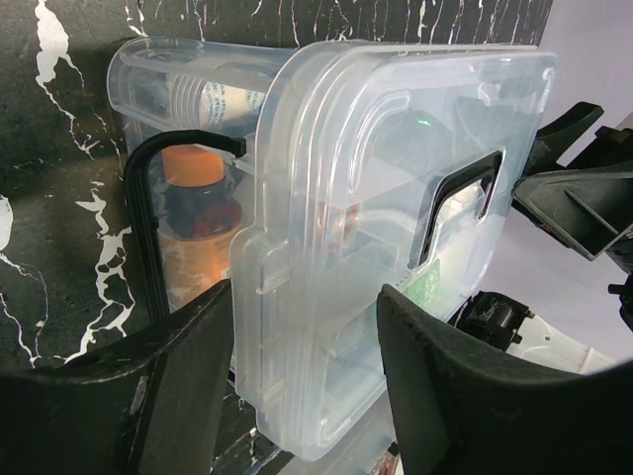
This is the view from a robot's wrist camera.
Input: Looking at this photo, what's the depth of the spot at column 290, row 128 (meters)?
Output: Estimated at 0.095 meters.
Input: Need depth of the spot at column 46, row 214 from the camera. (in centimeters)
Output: 17.2 centimeters from the camera.
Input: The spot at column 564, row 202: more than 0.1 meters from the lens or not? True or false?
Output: true
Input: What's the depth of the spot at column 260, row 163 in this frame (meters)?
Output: Looks like 0.103 meters.
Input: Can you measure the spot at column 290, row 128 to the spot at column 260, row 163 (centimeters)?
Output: I get 1.3 centimeters.
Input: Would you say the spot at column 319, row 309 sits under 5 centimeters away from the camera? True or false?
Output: false
